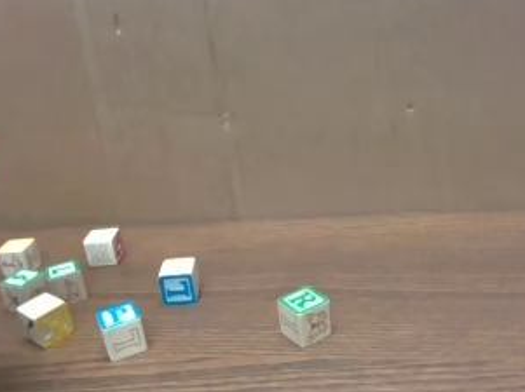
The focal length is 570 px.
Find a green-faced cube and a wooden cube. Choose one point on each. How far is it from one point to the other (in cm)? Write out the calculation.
Green-faced cube: at (304, 305), depth ≈ 41.6 cm
Wooden cube: at (44, 312), depth ≈ 45.5 cm
Gap in the image plane ≈ 20.6 cm
Depth gap = 45.5 - 41.6 = 3.9 cm
Straight-line distance = sqrt(gap in the image plane^2 + depth gap^2) = sqrt(20.6^2 + 3.9^2) = 21.0 cm
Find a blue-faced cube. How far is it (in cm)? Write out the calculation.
Position in the image: (180, 284)
Edges: (179, 258), (179, 304)
Size in the image = 304 - 258 = 46 px
Physical size ≈ 4.0 cm
Distance from the camera = focal length * physical size / size in the image = 570 * 4.0 / 46 = 49.6 cm
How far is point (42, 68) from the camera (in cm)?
62.3
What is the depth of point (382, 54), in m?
0.548
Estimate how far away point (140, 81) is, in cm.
60.6
